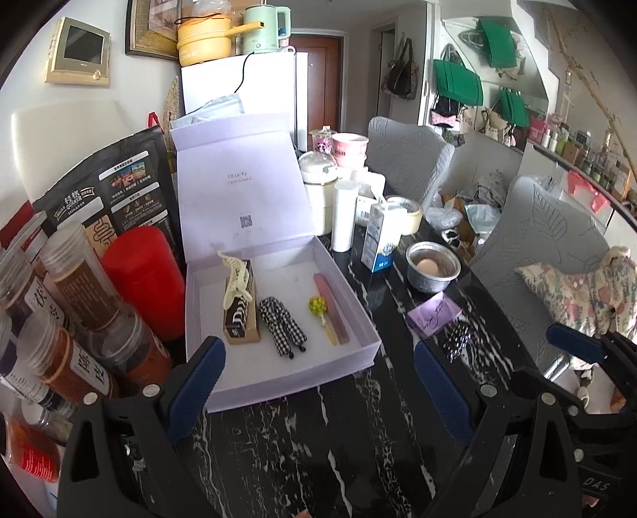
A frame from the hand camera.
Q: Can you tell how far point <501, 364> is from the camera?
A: 28.3 centimetres from the camera.
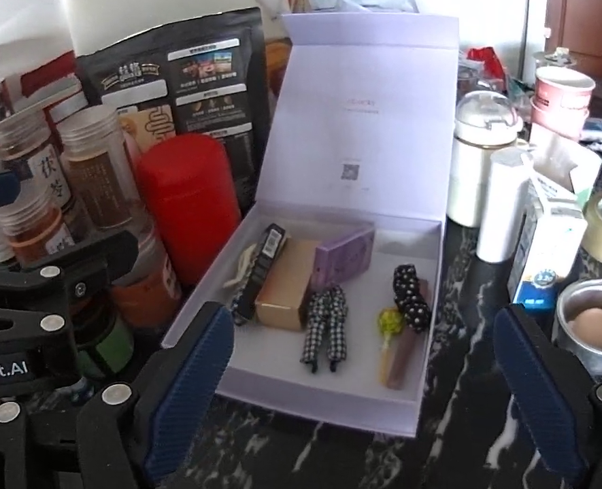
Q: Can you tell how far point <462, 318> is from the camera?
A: 40.3 centimetres from the camera.
